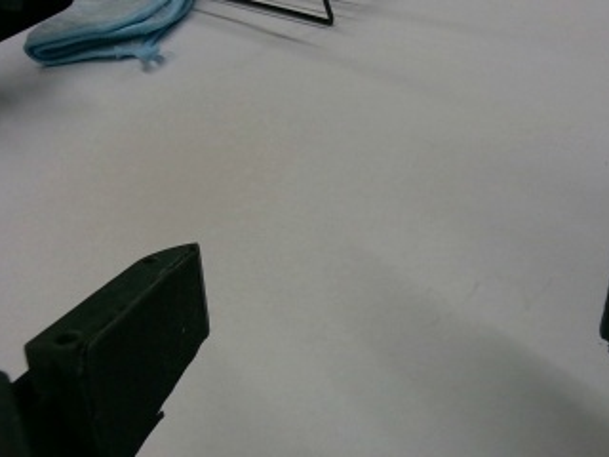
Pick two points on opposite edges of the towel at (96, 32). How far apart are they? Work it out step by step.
Actual size ≈ 13.6 cm
Edges: (29, 34), (168, 31)
Size in pixels = √((168 − 29)² + (34 − 31)²) = 139 px
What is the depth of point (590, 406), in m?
0.119
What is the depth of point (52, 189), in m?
0.260
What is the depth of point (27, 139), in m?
0.313
